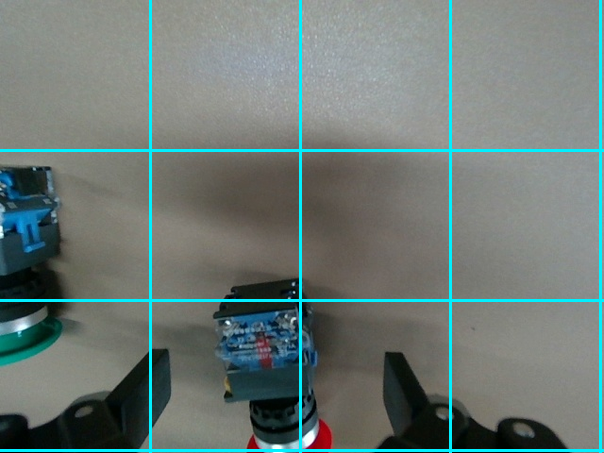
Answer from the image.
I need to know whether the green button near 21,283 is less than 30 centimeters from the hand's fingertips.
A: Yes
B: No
A
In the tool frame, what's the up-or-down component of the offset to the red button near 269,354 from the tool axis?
1.5 centimeters up
